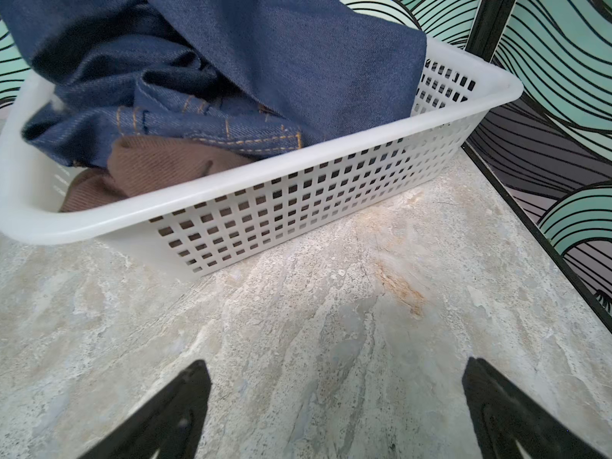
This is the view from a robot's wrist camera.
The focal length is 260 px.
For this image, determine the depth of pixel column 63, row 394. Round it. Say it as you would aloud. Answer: seven inches
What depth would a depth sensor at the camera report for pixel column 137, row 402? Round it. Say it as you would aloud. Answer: six inches
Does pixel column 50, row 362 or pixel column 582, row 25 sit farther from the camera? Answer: pixel column 582, row 25
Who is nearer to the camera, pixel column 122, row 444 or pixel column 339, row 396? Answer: pixel column 122, row 444
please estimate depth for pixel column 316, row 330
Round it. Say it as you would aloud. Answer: seven inches
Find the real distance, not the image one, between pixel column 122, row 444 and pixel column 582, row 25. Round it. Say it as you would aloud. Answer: seventeen inches
